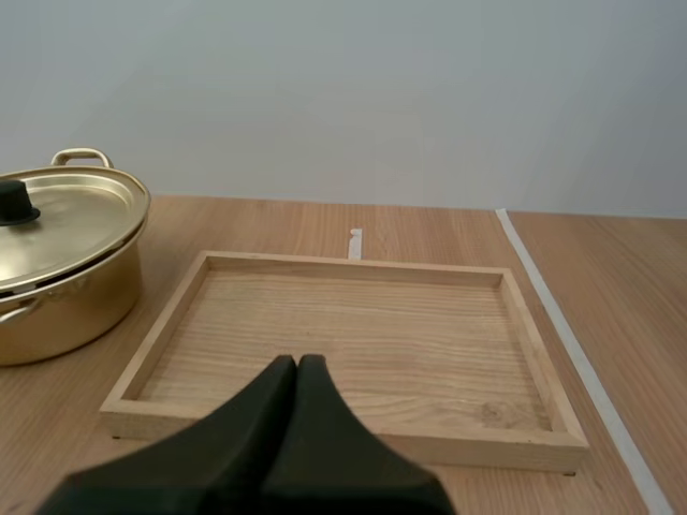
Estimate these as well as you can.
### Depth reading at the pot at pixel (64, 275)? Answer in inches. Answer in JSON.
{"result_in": 9.7}

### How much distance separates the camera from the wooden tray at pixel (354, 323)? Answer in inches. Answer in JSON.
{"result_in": 12.1}

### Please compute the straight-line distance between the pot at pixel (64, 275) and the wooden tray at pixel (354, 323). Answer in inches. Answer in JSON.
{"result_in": 7.4}

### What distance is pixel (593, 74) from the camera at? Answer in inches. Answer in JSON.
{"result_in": 15.4}

